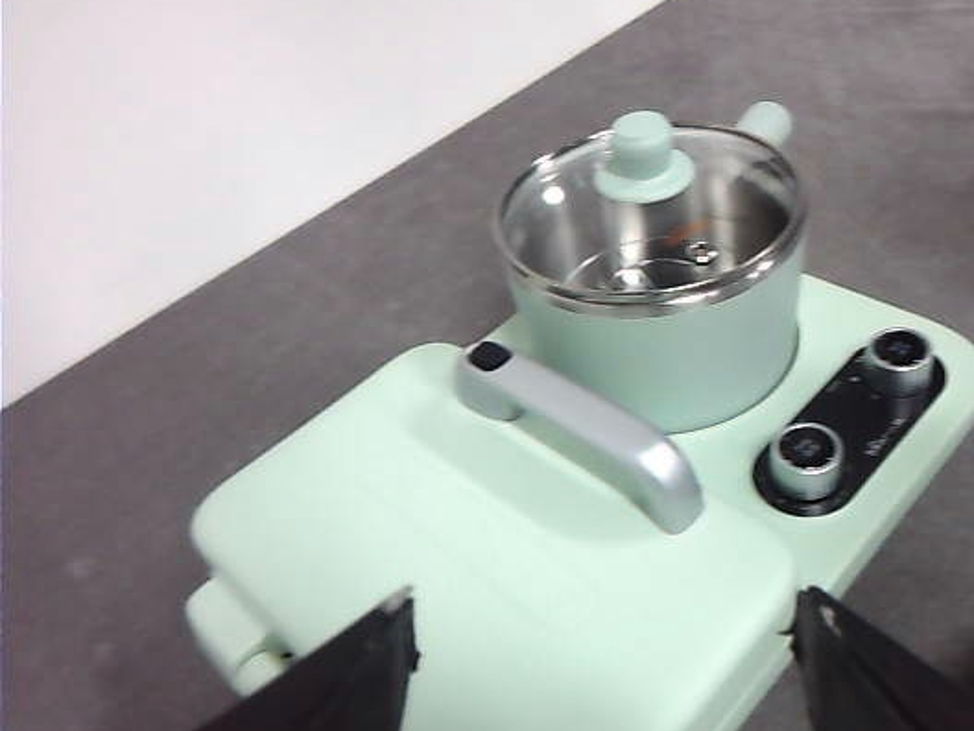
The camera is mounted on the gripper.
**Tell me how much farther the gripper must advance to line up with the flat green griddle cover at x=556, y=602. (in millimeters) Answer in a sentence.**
The forward offset of the flat green griddle cover at x=556, y=602 from the gripper's fingertips along the gripper's axis is 184 mm.

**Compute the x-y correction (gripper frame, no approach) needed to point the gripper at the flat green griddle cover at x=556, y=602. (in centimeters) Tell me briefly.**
The gripper should go 2.0 cm left and 11.7 cm down.

